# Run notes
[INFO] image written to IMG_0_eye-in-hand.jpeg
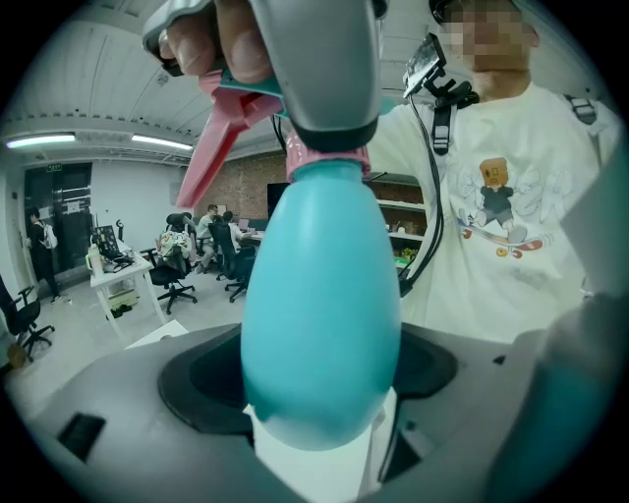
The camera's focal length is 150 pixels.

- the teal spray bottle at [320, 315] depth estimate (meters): 0.058
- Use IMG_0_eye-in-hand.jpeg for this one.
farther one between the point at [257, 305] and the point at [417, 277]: point at [417, 277]
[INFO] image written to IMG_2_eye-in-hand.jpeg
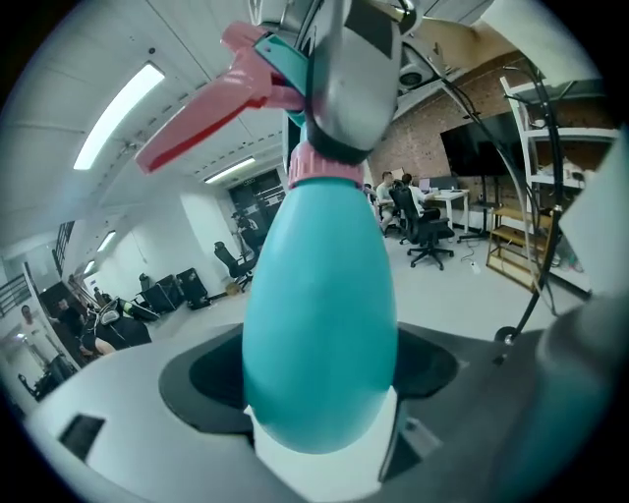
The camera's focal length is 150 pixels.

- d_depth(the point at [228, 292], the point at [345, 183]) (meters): 2.931
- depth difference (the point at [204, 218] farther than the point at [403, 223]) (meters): 0.752
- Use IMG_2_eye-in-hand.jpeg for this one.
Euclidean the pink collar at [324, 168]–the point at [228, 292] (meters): 3.616
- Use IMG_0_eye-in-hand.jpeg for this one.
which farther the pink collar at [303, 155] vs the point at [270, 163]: point at [270, 163]
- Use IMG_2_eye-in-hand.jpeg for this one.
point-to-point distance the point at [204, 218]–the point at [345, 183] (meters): 4.004
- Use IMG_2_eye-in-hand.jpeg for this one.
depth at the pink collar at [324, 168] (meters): 0.068
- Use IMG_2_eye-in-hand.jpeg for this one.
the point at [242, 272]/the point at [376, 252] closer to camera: point at [376, 252]
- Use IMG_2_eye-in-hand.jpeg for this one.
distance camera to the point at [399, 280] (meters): 1.716
